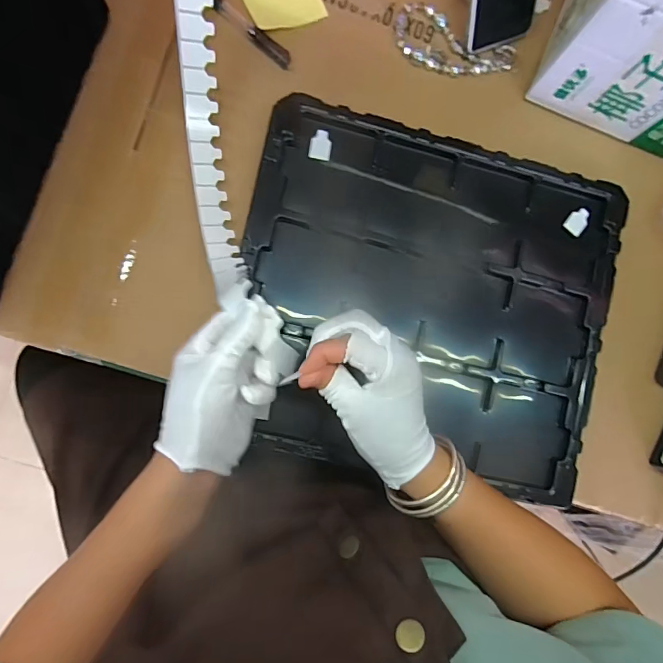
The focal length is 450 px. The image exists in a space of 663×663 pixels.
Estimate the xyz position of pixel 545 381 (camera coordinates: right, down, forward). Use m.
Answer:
(0.220, 0.051, 0.445)

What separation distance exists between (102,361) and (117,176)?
7.22 inches

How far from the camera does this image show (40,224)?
17.43 inches

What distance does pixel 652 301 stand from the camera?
49.4 cm

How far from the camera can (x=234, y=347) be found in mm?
321

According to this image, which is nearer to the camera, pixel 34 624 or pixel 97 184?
pixel 34 624

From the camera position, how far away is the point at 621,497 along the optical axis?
1.594 feet

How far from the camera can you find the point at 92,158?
0.453 meters

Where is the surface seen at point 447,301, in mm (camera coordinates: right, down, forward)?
(116, -29, 442)

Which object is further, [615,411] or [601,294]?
[615,411]

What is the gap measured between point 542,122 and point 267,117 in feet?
1.002

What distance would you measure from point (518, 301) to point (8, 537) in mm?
1372

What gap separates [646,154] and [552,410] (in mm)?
323

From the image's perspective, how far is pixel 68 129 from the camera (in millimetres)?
449

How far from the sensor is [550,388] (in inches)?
17.44

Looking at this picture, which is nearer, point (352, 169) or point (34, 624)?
point (34, 624)

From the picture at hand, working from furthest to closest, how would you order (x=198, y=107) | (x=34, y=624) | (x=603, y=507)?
(x=603, y=507) > (x=198, y=107) > (x=34, y=624)

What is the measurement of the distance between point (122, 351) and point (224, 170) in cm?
20.7

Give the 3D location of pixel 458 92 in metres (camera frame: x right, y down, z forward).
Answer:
(0.137, -0.254, 0.488)

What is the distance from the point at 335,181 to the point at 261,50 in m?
0.152

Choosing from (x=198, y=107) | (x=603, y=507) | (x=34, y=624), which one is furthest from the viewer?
(x=603, y=507)

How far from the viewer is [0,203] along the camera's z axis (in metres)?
0.401

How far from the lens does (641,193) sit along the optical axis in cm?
49.8
